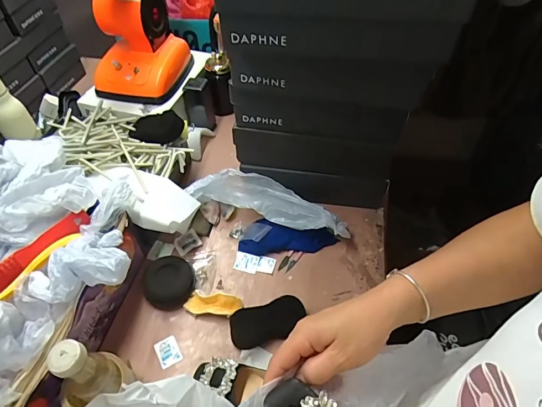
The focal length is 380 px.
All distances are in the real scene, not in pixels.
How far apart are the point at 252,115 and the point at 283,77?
12.2 cm

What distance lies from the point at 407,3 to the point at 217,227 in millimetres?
518

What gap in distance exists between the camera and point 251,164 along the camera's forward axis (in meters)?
0.758

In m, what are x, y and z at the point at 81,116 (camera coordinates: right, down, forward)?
(-0.438, -0.199, 0.867)

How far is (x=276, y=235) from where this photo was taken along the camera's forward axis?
0.735 metres

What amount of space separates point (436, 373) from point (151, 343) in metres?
0.450

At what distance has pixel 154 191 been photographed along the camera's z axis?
2.329 ft

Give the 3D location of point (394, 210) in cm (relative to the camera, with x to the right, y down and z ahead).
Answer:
(41.5, 2.3, 127.0)

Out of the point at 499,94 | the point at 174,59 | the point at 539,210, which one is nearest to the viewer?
the point at 539,210

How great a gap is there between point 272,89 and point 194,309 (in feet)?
1.298

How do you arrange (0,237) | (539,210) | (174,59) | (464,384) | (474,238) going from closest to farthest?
(464,384)
(539,210)
(474,238)
(0,237)
(174,59)

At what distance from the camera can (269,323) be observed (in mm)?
640

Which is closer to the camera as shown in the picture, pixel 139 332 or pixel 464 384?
pixel 464 384

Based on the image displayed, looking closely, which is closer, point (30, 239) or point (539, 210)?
point (539, 210)

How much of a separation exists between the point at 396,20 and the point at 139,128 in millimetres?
546

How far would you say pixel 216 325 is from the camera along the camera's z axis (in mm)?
645

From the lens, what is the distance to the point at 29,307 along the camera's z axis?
53.7cm

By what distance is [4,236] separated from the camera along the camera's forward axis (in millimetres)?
572

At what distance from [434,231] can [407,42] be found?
0.967m

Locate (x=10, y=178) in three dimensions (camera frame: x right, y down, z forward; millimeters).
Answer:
(-411, -40, 595)

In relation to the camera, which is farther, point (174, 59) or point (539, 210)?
point (174, 59)

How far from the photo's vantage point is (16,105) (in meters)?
0.764

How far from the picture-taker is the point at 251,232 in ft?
2.454
